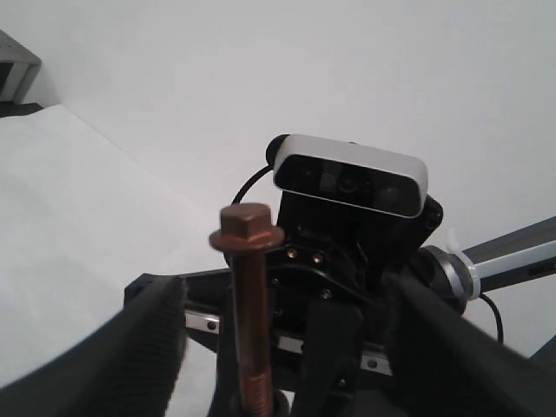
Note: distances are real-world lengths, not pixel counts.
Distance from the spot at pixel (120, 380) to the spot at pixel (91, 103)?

about 0.736 meters

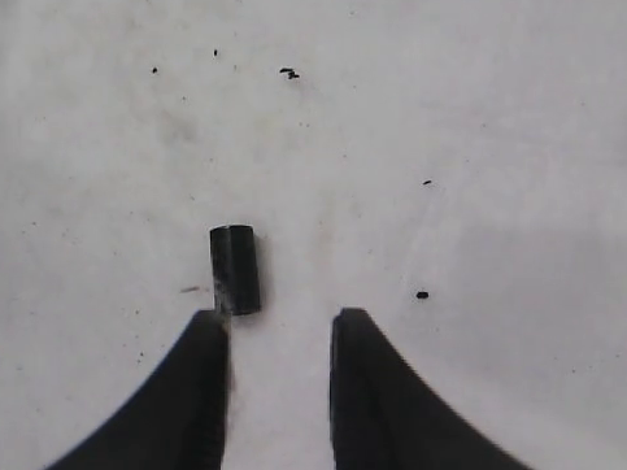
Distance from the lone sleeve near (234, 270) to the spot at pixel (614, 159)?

about 0.153 meters

